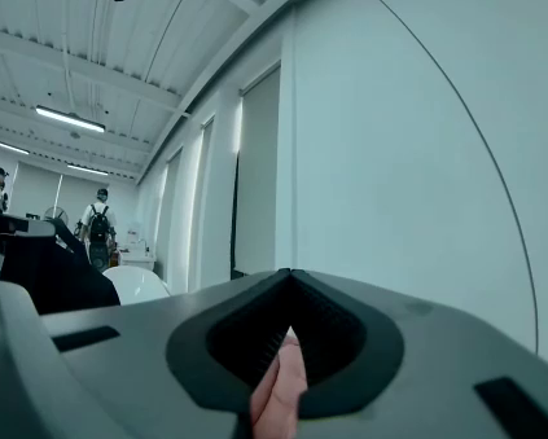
The distance between the lens and pixel column 400, row 280 is 49 cm.
In the real scene, pixel column 400, row 280 and pixel column 403, row 203 are separated by 22 cm, point to point.
Between pixel column 403, row 203 and pixel column 308, row 259, the more distant from the lens is pixel column 308, row 259.
The image puts pixel column 319, row 130 at a depth of 73 cm.
The image puts pixel column 318, row 70 at a depth of 74 cm.
Of pixel column 196, row 124 and pixel column 294, row 185, the one sitting further away is pixel column 196, row 124.
The direct distance between pixel column 196, row 124 and pixel column 319, row 130 works out to 214 cm.
